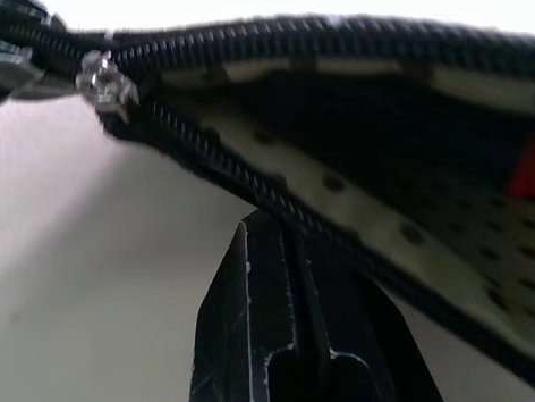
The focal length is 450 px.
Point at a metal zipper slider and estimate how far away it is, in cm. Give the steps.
Position in the image: (103, 80)
Opposite edges: (83, 59), (128, 114)
Apparent size = sqrt((128 - 83)**2 + (114 - 59)**2) = 71 px
True size ~ 1.1 cm
Depth = focal length * true size / apparent size = 450 * 1.1 / 71 = 7.0 cm
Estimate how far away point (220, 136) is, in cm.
7.1
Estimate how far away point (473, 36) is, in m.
0.059
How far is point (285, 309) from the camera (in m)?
0.060
